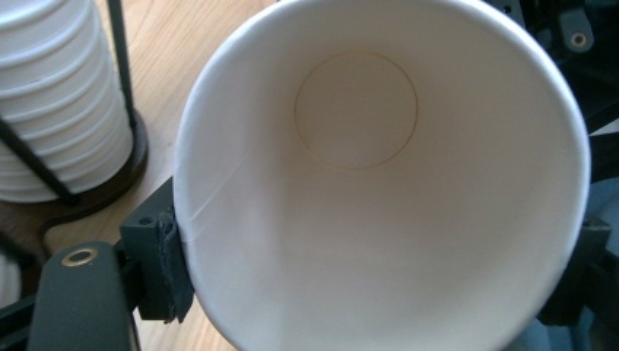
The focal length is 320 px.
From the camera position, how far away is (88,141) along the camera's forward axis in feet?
0.54

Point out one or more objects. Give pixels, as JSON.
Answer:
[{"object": "paper cup", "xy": [380, 183]}]

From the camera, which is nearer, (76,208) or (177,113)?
(76,208)

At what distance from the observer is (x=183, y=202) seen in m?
0.06

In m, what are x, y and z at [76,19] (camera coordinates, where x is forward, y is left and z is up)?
(0.127, 0.094, 0.063)

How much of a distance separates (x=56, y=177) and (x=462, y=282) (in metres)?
0.19

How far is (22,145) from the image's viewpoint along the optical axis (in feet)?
0.44

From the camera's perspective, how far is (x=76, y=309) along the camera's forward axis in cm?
4.3

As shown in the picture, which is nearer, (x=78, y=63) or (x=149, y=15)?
(x=78, y=63)

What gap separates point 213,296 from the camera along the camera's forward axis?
0.218 feet

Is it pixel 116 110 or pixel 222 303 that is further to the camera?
pixel 116 110

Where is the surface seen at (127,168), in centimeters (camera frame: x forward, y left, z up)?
(20.6, 11.9, 0.4)

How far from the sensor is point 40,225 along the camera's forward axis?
0.18 meters

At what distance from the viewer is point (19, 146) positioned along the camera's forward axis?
13.4cm

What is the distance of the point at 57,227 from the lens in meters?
0.19

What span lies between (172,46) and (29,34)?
19.0 cm

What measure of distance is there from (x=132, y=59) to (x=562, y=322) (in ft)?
1.03

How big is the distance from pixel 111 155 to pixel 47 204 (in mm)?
44
